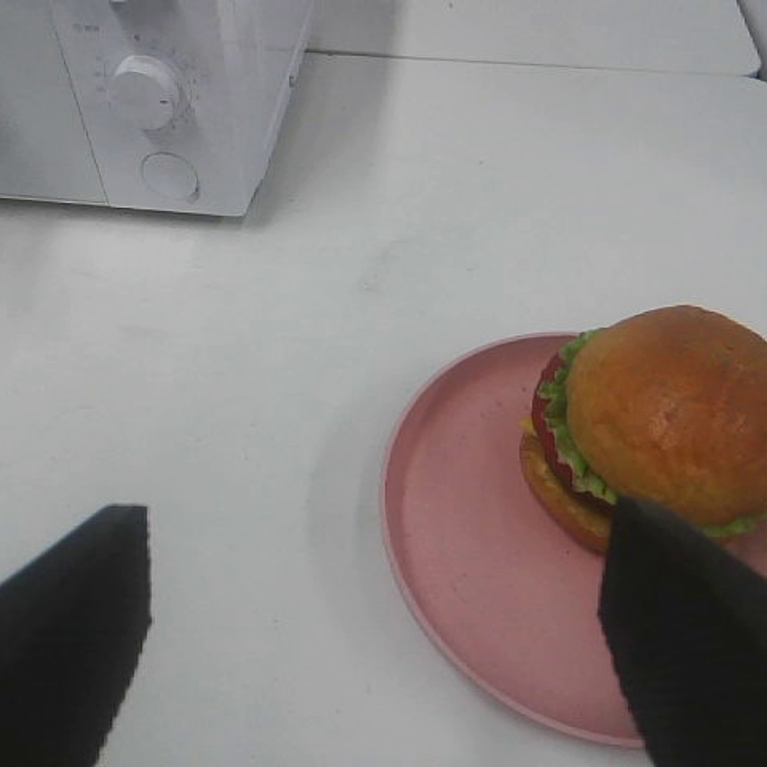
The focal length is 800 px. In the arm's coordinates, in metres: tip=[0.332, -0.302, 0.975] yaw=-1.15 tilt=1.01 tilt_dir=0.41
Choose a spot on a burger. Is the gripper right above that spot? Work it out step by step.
Burger: at (675, 424)
Where the gripper would land: below the picture
Gap right in the picture ≈ 0.118 m
Gap up in the picture ≈ 0.110 m
Picture right, in the arm's axes = (cos(yaw), sin(yaw)) = (cos(-1.15), sin(-1.15)) = (0.408, -0.913)
Picture up, in the arm's axes = (-sin(yaw), cos(yaw)) = (0.913, 0.408)
Move = gap right × picture right + gap up × picture up = 0.118 × (0.408, -0.913) + 0.110 × (0.913, 0.408) = (0.149, -0.063) m
Goal = tip + move = (0.332, -0.302) + (0.149, -0.063) = (0.481, -0.365) m
Distance to move = √(0.149² + (-0.063)²) = 0.162 m
Lined up (within 0.02 m)? 0.162 ≥ 0.02, so no
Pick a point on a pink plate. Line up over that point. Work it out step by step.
Pink plate: at (472, 560)
Where the gripper would land: below the picture
Gap right in the picture ≈ 0.055 m
Gap up in the picture ≈ 0.101 m
Picture right, in the arm's axes = (cos(yaw), sin(yaw)) = (cos(-1.15), sin(-1.15)) = (0.408, -0.913)
Picture up, in the arm's axes = (-sin(yaw), cos(yaw)) = (0.913, 0.408)
Move = gap right × picture right + gap up × picture up = 0.055 × (0.408, -0.913) + 0.101 × (0.913, 0.408) = (0.115, -0.009) m
Goal = tip + move = (0.332, -0.302) + (0.115, -0.009) = (0.447, -0.311) m
Distance to move = √(0.115² + (-0.009)²) = 0.115 m
Lined up already (within 0.02 m)? 0.115 ≥ 0.02, so no
